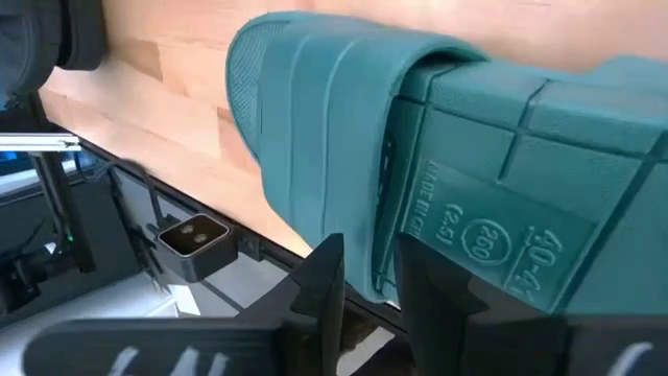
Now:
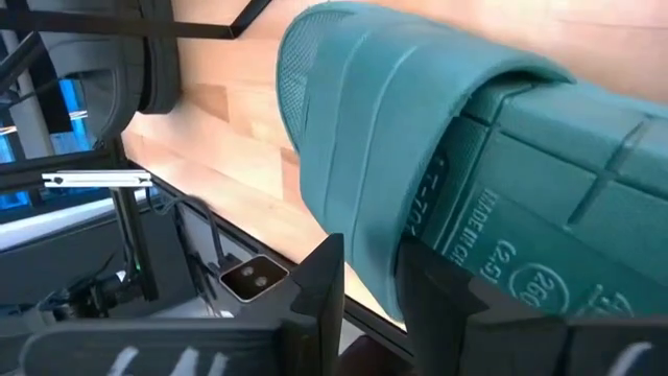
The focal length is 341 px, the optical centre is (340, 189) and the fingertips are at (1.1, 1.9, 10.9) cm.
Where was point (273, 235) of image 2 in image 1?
[212, 194]
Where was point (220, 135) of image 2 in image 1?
[153, 94]
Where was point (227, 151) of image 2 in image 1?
[161, 112]
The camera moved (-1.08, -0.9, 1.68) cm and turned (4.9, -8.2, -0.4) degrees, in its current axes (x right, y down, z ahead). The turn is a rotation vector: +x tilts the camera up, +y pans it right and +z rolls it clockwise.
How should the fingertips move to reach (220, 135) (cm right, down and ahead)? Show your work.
In image 1: (153, 94)
Lens distortion: small
With the camera's turn undone = (153, 94) rotated by (-4.9, 8.2, 0.4) degrees = (216, 129)
Disparity in y = 129 - 135 = -6 px, too small to triangulate
Depth: about 30.5 cm
Right of the camera = (x - centre x) * depth / focal length = (220 - 340) * 30.5 / 341 = -10.7 cm
Down from the camera = (y - centre y) * depth / focal length = (135 - 189) * 30.5 / 341 = -4.8 cm
Offset = (right, down, depth) - fingertips = (-10.7, -4.8, 30.5) - (1.1, 1.9, 10.9) = (-11.8, -6.7, 19.6) cm
Would the fingertips close on that exact spot? no
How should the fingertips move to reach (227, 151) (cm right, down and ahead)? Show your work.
In image 1: (161, 112)
Lens distortion: small
With the camera's turn undone = (161, 112) rotated by (-4.9, 8.2, 0.4) degrees = (222, 145)
Disparity in y = 145 - 151 = -6 px, too small to triangulate
Depth: about 30.6 cm
Right of the camera: about -10.3 cm
Down from the camera: about -3.4 cm
Offset = (right, down, depth) - fingertips = (-10.3, -3.4, 30.6) - (1.1, 1.9, 10.9) = (-11.4, -5.3, 19.7) cm
Would the fingertips close on that exact spot? no
